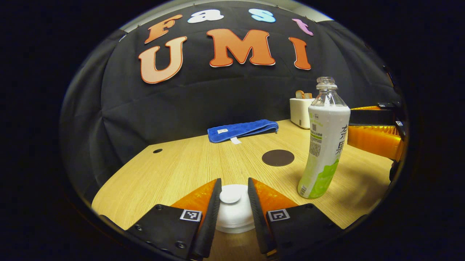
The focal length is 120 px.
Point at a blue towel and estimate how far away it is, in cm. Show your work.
Pixel: (223, 132)
Edges: (208, 136), (277, 124)
Size in pixels = √((277 − 208)² + (136 − 124)²) = 70 px
True size ≈ 36.0 cm
Distance from the camera = focal length × true size ÷ size in pixels = 120 × 36.0 ÷ 70 = 61.7 cm
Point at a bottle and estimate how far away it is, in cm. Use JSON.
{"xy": [328, 109], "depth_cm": 9.6}
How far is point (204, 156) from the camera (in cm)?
42.1
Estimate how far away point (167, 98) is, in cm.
53.2
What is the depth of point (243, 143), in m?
0.495
